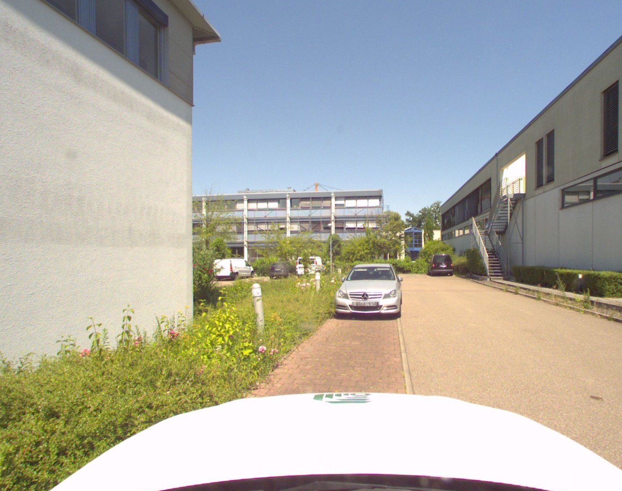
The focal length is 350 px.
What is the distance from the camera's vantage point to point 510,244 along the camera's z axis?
23550 mm

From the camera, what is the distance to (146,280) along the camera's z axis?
9322mm

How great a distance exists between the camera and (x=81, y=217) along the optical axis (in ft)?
25.1

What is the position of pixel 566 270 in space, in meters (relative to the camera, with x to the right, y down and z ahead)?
(10.39, 1.01, 13.53)

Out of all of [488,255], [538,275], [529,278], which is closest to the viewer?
[538,275]

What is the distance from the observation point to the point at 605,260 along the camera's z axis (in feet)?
42.1

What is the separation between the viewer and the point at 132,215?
8982mm

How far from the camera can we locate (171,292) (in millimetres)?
10282

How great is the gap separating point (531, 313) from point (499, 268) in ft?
60.8

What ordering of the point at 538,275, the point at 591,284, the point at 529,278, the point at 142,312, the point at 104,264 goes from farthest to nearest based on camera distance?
the point at 529,278 > the point at 538,275 > the point at 591,284 > the point at 142,312 > the point at 104,264

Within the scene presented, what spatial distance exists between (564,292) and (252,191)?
48666mm

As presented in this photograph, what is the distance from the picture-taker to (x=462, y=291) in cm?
1596

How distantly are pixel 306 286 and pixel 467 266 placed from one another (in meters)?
19.2

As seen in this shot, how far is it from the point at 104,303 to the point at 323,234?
3913cm

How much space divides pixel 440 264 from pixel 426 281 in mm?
4954

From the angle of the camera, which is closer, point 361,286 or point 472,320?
point 472,320

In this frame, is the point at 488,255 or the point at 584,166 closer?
the point at 584,166

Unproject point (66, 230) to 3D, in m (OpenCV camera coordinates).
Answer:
(-4.73, -0.27, 7.31)

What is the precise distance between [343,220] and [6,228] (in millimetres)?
41142

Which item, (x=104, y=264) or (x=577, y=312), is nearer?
(x=104, y=264)

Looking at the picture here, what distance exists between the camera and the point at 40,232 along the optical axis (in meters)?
6.81

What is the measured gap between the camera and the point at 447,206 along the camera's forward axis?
49607 millimetres

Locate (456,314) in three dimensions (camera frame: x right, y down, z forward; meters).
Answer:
(4.09, 1.91, 9.47)
